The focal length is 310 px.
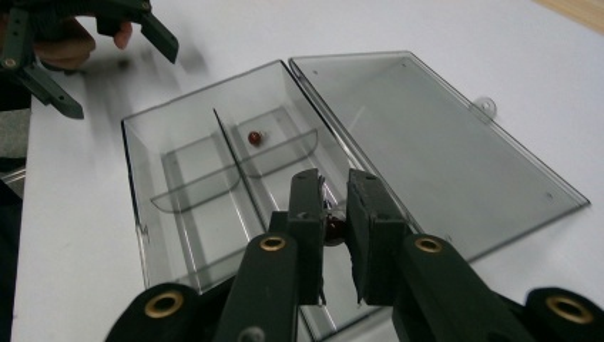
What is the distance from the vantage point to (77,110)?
22.2cm

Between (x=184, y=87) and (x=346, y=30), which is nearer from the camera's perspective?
(x=184, y=87)

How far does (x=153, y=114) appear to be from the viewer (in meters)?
0.22

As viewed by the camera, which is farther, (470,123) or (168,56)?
(168,56)

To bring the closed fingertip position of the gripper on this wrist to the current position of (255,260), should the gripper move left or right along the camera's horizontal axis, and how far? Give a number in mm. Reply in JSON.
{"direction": "left", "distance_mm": 18}

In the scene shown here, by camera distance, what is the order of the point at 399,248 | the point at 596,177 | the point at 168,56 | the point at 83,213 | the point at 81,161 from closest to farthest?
the point at 399,248 < the point at 596,177 < the point at 83,213 < the point at 81,161 < the point at 168,56

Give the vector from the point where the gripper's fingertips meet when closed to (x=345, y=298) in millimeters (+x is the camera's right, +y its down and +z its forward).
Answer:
(16, 65, 62)

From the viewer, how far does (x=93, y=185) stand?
241 millimetres

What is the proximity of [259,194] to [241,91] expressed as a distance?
3.17 inches

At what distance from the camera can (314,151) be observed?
228mm

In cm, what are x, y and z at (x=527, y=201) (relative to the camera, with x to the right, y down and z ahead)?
(14.5, 2.0, 19.6)

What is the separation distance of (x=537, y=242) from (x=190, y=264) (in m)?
0.21

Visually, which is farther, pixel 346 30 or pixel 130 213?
pixel 346 30

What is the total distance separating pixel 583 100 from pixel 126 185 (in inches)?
14.18

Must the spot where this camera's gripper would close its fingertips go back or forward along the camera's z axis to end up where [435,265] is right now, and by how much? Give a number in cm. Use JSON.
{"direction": "back", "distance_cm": 5.4}

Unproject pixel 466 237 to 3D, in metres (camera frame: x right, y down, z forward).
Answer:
(0.100, 0.040, 0.187)

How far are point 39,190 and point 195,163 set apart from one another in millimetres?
128

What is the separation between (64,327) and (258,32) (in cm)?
30.7

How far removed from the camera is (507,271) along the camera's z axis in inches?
6.84

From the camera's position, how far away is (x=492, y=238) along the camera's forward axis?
7.28 inches

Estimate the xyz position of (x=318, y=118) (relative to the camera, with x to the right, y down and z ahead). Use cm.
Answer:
(1.1, -3.4, 20.4)

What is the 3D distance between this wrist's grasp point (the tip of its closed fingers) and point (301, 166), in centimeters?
11.8

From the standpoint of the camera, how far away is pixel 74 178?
24.8 cm

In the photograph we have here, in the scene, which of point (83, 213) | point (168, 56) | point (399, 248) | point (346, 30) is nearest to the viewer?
point (399, 248)

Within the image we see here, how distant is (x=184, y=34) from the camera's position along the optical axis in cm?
35.6

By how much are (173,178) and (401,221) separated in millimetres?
206

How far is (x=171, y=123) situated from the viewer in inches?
9.04
